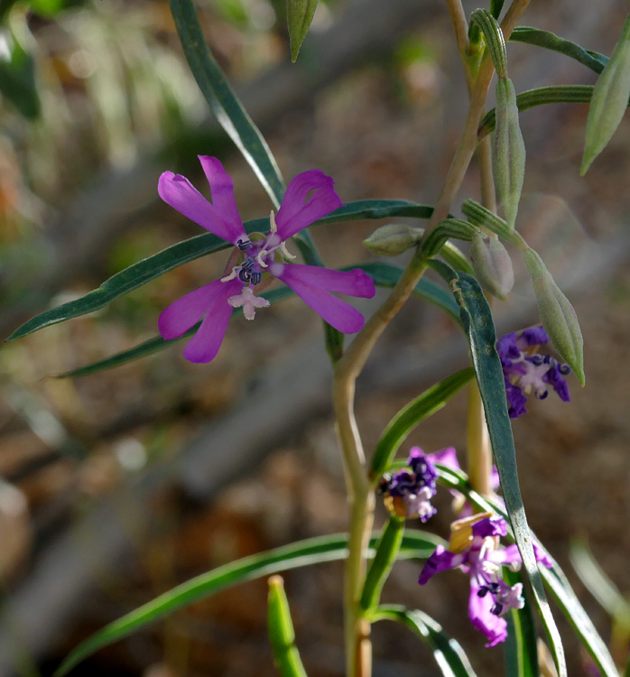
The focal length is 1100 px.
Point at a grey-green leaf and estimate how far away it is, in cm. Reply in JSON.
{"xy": [201, 250], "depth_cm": 15.8}
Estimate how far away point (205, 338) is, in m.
0.152
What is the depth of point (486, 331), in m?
0.150
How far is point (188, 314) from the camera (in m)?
0.153
